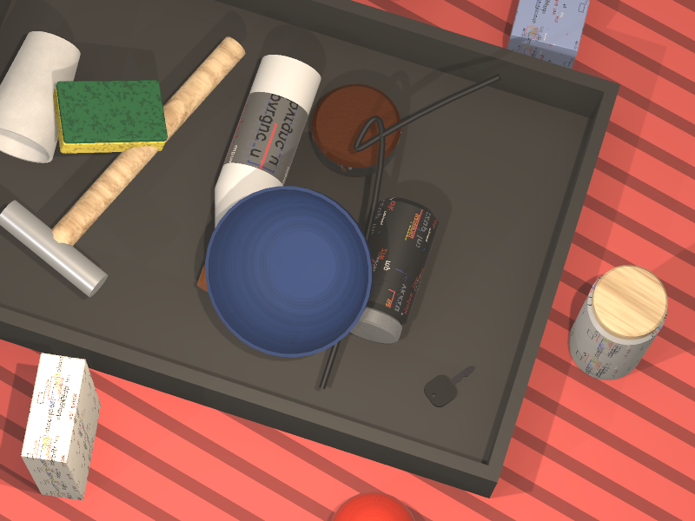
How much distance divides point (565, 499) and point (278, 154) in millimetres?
416

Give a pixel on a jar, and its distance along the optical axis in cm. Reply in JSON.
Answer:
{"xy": [396, 267], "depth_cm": 197.4}

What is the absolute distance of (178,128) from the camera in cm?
202.7

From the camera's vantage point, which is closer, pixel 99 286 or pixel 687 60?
pixel 99 286

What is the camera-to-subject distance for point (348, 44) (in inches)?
82.88

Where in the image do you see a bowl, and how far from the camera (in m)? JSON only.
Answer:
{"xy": [288, 271], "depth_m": 1.985}

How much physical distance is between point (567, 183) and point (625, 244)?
0.080 m

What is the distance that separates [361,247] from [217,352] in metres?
0.178

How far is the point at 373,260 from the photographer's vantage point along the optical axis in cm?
197.8

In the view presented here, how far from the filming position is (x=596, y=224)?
206.2 cm

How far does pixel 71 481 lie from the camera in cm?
188.3

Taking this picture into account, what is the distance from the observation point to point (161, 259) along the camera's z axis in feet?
6.675

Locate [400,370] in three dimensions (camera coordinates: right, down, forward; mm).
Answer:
(50, 102, 2010)

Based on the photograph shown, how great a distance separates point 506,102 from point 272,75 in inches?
9.24

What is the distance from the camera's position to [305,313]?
198.3 cm

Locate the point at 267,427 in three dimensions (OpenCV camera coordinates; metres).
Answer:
(-0.074, 0.155, 1.993)

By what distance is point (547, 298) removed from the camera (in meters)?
1.960
